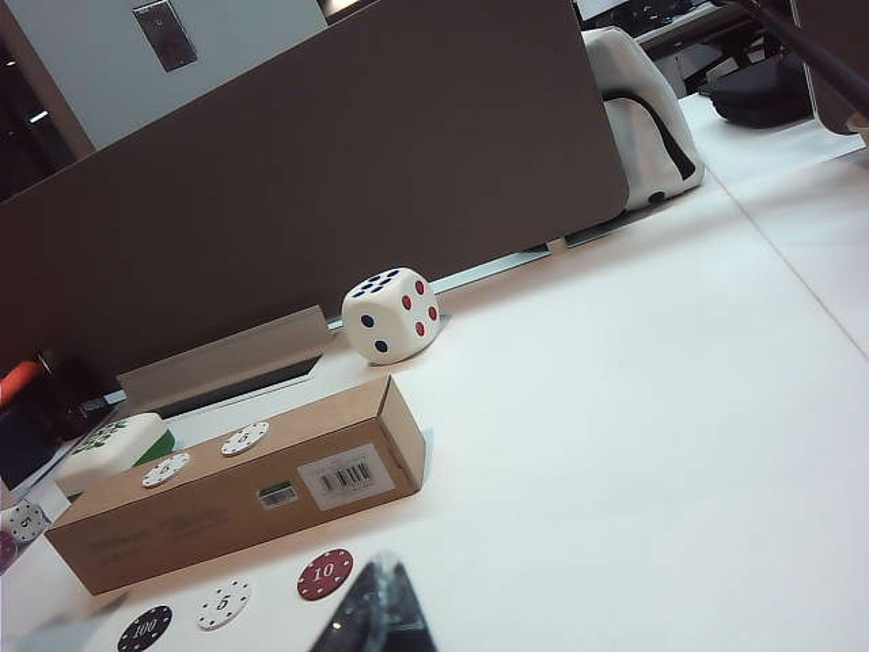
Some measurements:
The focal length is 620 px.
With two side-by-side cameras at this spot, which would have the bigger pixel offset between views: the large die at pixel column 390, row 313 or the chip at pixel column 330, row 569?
the chip
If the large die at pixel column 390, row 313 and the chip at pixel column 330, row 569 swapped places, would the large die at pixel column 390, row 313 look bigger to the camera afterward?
yes
